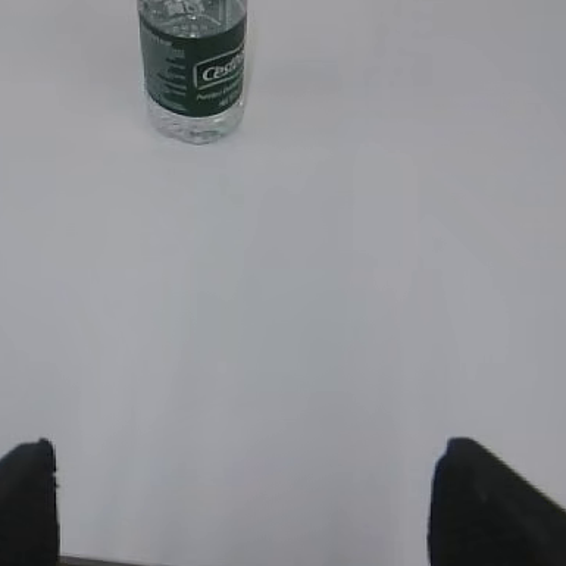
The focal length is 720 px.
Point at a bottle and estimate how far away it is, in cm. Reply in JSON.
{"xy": [194, 58], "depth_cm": 37.7}
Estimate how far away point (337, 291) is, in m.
0.39
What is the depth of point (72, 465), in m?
0.33
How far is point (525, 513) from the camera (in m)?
0.09
